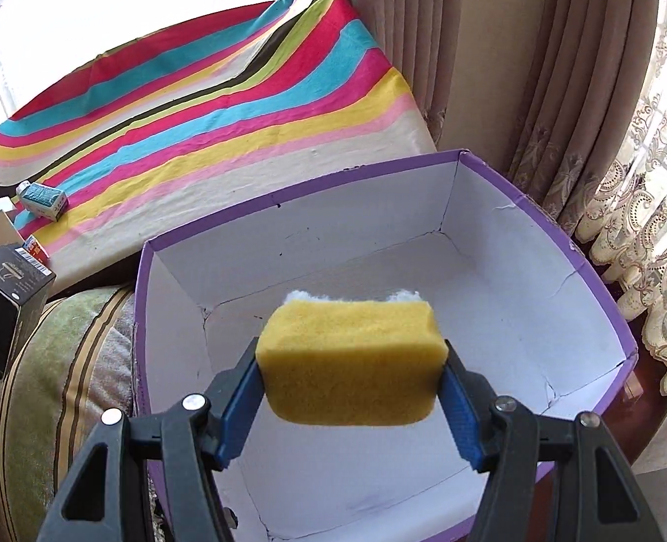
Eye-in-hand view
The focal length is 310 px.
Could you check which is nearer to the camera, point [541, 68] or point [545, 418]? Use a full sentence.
Looking at point [541, 68] and point [545, 418], what sits nearer the lens is point [545, 418].
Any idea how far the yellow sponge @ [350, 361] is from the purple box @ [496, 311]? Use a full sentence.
The segment joining the yellow sponge @ [350, 361] and the purple box @ [496, 311] has a length of 24.4 cm.
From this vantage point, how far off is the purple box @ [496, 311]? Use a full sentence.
The purple box @ [496, 311] has a depth from the camera of 27.7 cm.
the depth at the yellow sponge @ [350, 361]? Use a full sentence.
The z-distance from the camera to the yellow sponge @ [350, 361] is 9.3 cm.
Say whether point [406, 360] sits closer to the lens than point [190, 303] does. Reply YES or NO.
YES.
